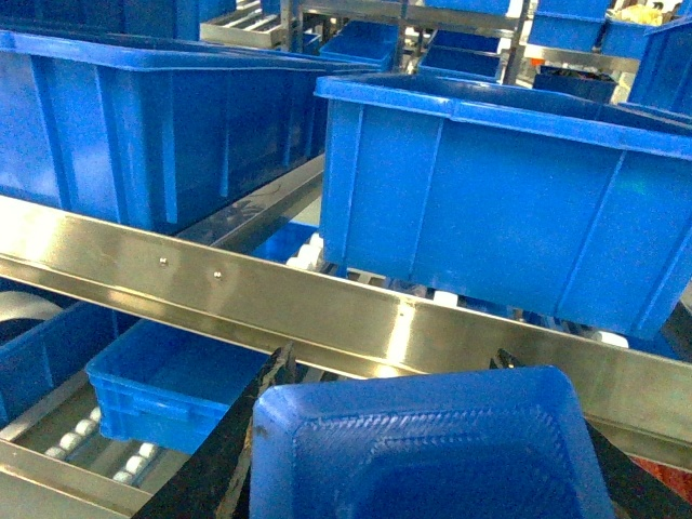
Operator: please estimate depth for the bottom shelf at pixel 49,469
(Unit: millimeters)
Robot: 760mm
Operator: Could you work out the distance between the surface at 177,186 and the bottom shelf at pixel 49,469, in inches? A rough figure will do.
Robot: 26in
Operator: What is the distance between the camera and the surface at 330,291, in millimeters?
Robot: 366mm
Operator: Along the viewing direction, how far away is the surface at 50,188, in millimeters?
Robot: 420mm
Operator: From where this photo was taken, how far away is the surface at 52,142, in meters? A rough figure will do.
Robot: 0.39m
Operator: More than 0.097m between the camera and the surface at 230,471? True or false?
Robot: False
